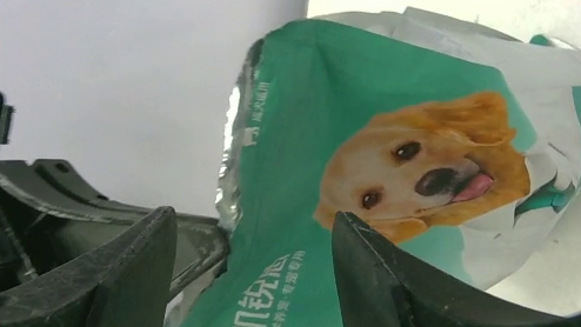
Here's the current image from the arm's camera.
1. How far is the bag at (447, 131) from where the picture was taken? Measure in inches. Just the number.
8.6
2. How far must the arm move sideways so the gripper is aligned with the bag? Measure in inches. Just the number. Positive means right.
+3.5
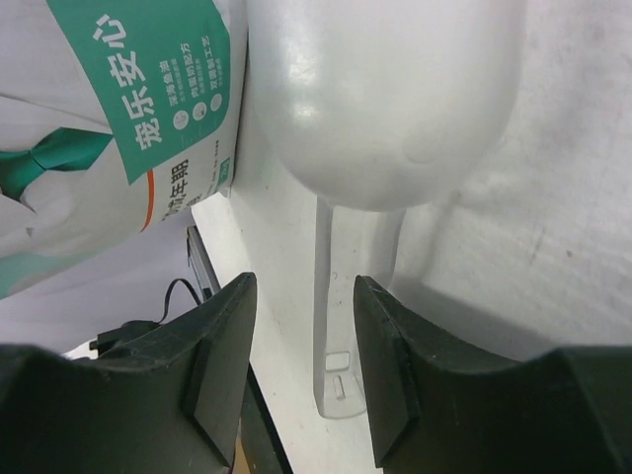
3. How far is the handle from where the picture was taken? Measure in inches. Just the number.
6.9
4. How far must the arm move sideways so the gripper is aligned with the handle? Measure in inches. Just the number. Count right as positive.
+0.9
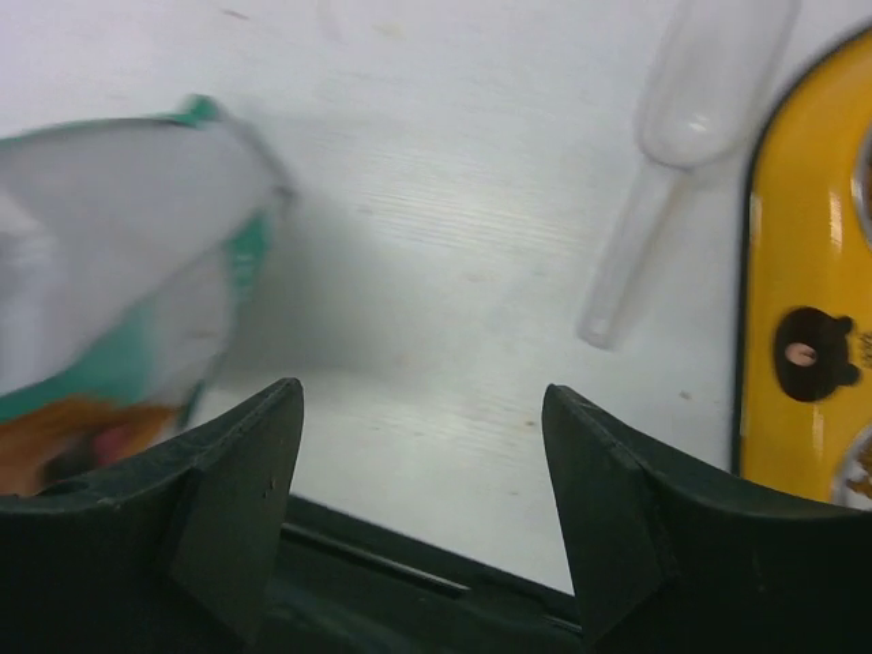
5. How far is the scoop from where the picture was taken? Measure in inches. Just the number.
12.7
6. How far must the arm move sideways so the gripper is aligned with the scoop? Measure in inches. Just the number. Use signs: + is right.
+7.0
